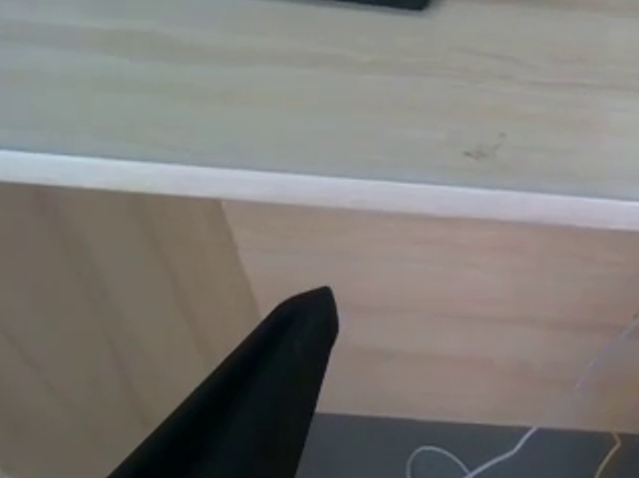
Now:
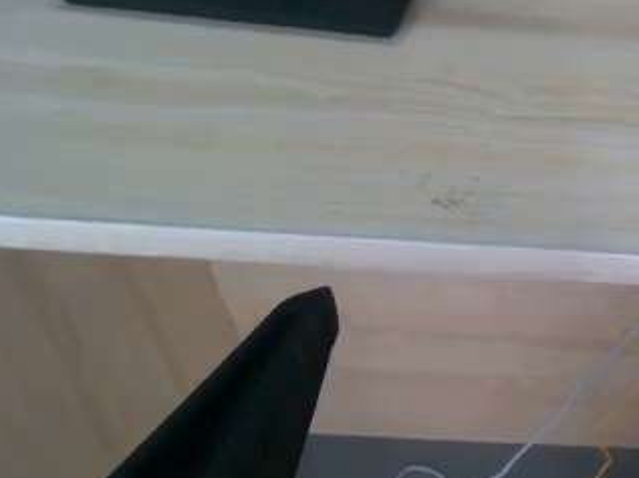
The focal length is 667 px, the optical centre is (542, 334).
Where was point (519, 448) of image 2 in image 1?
[528, 430]
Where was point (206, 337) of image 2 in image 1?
[230, 311]
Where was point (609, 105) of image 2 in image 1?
[629, 74]
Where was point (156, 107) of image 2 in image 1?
[207, 67]
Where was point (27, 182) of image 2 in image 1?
[94, 128]
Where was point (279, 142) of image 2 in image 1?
[322, 99]
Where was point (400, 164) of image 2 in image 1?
[434, 120]
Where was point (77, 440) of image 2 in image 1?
[109, 402]
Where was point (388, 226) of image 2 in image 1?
[424, 173]
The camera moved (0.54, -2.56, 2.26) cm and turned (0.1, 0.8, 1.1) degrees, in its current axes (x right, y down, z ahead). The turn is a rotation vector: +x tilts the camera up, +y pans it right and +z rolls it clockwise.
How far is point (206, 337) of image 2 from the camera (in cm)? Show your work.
Match in image 1: (230, 311)
Lens distortion: small
With the camera's turn undone = (230, 311) rotated by (-0.1, -0.8, -1.1) degrees = (218, 318)
Shift in y = 318 − 337 = -19 px
Pixels from centre = 318 − 334 = -16 px
Depth = (focal length × move down − pixels from centre × move ahead) / shift = (667 × (-2.56) − (-16) × 2.26) / (-19) = (-1707.52 − (-36.16)) / (-19) = -1671.36 / (-19) = 88.0 cm
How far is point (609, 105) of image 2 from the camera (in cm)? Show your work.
Match in image 1: (629, 74)
Lens distortion: small
With the camera's turn undone = (629, 74) rotated by (-0.1, -0.8, -1.1) degrees = (615, 74)
Shift in y = 74 − 105 = -31 px
Pixels from centre = 74 − 334 = -260 px
Depth = (focal length × move down − pixels from centre × move ahead) / shift = (667 × (-2.56) − (-260) × 2.26) / (-31) = (-1707.52 − (-587.6)) / (-31) = -1119.92 / (-31) = 36.1 cm
